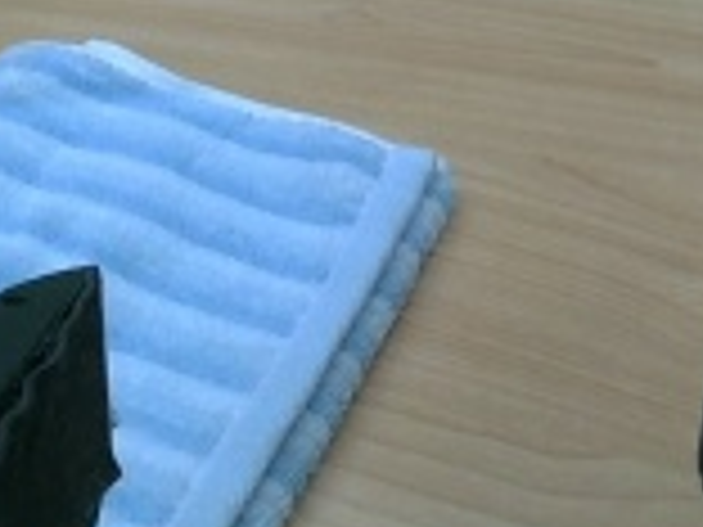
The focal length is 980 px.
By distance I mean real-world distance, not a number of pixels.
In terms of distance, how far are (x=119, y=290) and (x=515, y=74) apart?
0.150 m

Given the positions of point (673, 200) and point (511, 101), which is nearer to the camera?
point (673, 200)

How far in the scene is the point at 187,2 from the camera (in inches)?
13.85

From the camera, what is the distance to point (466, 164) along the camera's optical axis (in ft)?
0.942

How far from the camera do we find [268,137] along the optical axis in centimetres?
27.2

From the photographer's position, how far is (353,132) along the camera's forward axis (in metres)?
0.267

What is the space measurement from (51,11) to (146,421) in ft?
0.648

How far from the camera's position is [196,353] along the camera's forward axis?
227 millimetres

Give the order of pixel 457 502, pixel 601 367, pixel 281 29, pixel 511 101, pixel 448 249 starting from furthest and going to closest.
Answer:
1. pixel 281 29
2. pixel 511 101
3. pixel 448 249
4. pixel 601 367
5. pixel 457 502

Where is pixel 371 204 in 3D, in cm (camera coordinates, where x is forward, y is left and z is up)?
(25.1, -0.5, 1.5)

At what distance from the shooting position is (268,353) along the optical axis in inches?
8.86

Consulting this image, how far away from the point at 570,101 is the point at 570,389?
0.361 feet

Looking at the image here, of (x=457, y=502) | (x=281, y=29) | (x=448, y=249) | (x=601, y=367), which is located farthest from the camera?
(x=281, y=29)

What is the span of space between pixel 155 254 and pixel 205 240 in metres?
0.013

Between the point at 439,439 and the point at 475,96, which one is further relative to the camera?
the point at 475,96

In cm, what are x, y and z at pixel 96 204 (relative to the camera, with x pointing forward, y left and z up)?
(25.5, 6.7, 1.5)

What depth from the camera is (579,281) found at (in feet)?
0.835

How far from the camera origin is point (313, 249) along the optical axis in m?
0.246

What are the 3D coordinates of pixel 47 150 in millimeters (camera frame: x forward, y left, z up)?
(272, 85, 32)

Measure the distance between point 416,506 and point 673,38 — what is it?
0.195 m

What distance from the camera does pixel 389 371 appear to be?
0.776 ft

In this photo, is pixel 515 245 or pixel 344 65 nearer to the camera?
pixel 515 245

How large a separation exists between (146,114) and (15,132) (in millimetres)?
37
